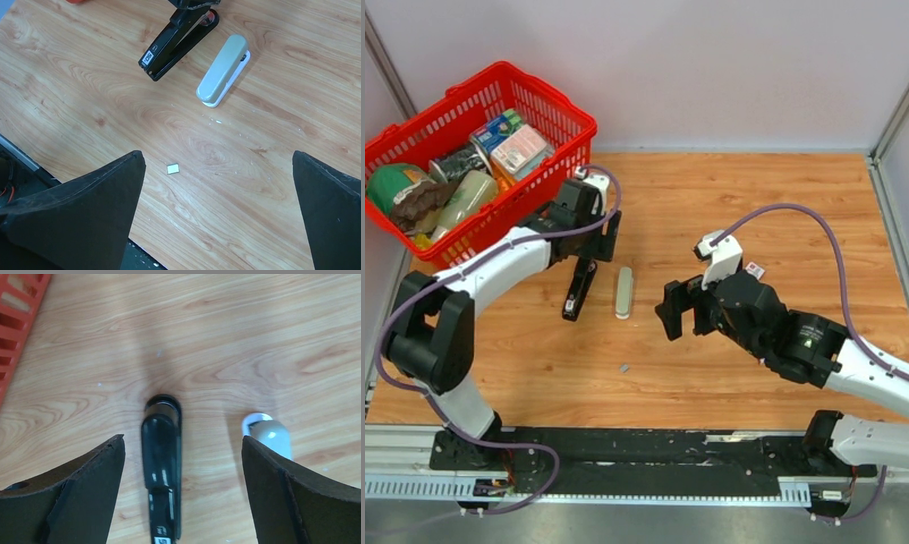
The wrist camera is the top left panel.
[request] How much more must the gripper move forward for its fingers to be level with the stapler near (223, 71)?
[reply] roughly 7.8 inches
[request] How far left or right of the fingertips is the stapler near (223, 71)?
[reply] right 0.5 inches
